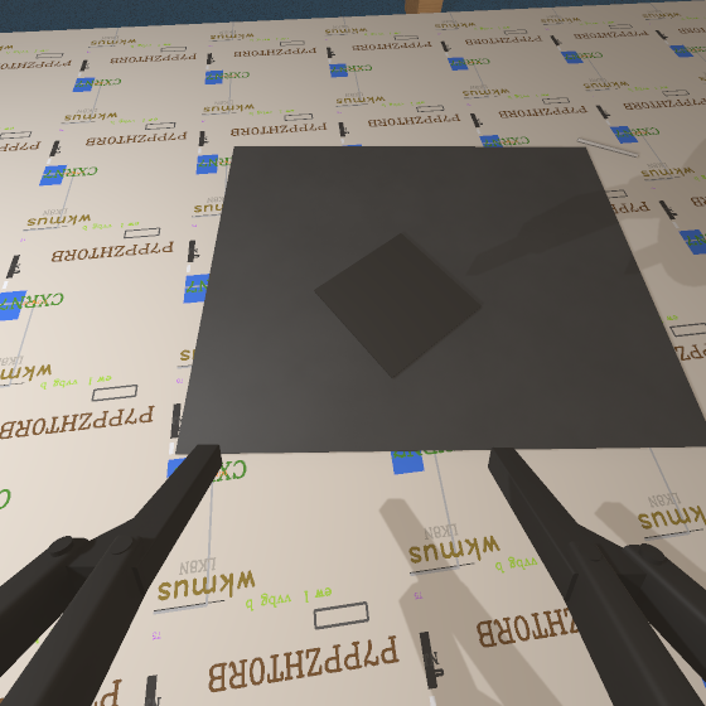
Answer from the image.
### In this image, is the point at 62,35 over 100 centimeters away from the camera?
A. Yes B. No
B.

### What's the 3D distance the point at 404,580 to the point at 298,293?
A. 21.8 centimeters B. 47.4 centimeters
A.

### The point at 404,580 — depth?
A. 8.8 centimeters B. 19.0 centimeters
B.

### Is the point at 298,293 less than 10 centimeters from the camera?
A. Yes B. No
B.

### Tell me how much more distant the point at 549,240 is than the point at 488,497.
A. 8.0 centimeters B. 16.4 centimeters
A.

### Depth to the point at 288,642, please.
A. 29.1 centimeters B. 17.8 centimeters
B.

